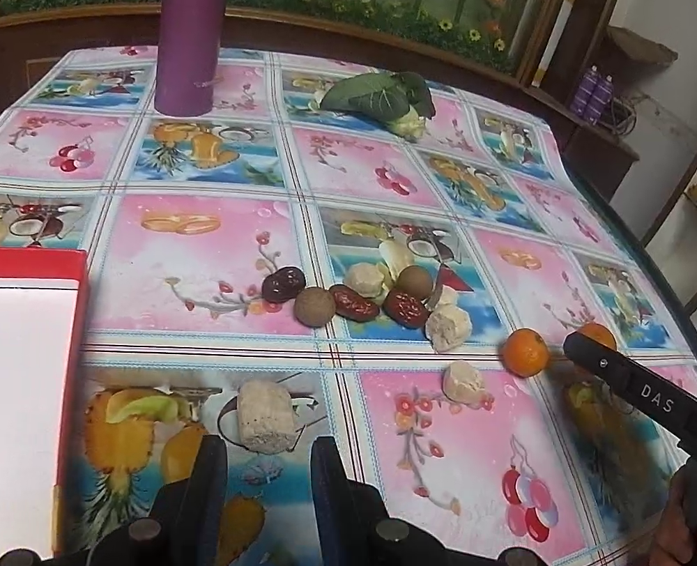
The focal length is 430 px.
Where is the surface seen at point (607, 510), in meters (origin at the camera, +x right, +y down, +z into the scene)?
(0.173, 0.133, 0.209)

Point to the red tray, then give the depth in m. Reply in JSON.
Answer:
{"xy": [72, 353], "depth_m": 0.152}

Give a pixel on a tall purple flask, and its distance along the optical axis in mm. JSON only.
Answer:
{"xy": [197, 12], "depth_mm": 327}

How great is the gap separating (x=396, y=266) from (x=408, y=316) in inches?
2.26

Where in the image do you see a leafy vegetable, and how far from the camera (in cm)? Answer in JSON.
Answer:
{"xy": [385, 99], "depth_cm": 47.4}

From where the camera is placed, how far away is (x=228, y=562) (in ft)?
0.45

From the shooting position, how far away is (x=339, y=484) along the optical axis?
3.58 inches

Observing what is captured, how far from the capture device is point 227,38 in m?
1.08

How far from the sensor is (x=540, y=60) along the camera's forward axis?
1303mm

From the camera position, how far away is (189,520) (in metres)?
0.07

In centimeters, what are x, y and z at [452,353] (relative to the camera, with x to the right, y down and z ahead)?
(6.6, 4.2, 26.2)

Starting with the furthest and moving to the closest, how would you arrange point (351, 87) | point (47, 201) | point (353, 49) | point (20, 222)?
1. point (353, 49)
2. point (351, 87)
3. point (47, 201)
4. point (20, 222)

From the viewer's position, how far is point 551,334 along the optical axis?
0.31m

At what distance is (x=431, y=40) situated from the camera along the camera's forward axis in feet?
4.13

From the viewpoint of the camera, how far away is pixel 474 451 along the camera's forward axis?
21.4 cm

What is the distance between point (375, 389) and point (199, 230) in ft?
0.50

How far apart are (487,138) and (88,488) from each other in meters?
0.63

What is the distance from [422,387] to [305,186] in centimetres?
19.3

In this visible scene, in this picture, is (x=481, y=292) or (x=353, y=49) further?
(x=353, y=49)

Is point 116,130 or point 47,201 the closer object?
point 47,201

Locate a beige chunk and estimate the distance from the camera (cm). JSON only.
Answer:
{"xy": [267, 419], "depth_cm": 18.7}
